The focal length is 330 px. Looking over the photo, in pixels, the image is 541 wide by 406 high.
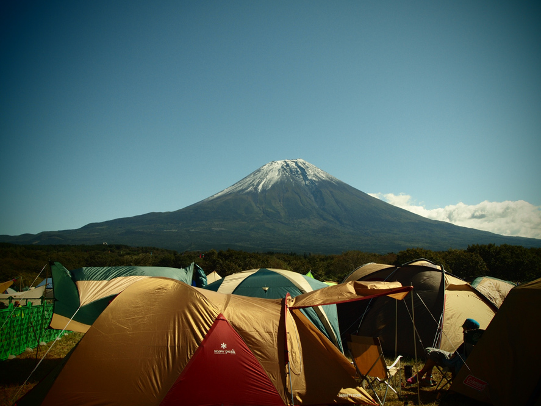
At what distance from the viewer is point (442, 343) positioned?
650cm

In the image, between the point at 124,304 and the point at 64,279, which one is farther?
the point at 64,279

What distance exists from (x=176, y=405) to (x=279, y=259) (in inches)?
1268

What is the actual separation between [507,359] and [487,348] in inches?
11.7

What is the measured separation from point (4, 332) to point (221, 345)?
5395mm

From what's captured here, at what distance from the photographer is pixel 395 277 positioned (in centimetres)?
764

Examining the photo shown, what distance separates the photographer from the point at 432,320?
675 cm

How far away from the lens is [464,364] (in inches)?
181

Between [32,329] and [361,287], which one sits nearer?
[361,287]

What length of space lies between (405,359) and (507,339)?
2807 millimetres

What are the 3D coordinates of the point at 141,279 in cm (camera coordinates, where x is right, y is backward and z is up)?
(-209, -541, -125)

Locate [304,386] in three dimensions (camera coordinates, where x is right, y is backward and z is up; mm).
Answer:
(461, -4490, -2498)

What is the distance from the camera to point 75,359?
4.44 m

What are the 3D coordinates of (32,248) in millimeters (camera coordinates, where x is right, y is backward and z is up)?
(-34253, -48609, -6586)

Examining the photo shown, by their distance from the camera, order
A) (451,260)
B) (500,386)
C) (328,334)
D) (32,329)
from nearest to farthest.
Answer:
(500,386) → (328,334) → (32,329) → (451,260)

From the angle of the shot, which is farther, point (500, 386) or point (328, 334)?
point (328, 334)

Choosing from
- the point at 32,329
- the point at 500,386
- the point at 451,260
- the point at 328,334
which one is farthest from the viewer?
the point at 451,260

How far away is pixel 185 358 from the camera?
4.41 meters

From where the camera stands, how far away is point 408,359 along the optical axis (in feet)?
21.8

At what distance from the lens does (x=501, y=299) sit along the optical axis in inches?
336

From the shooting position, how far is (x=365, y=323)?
7.46 m

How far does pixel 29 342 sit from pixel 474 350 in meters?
9.15

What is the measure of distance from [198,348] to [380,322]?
4.47m
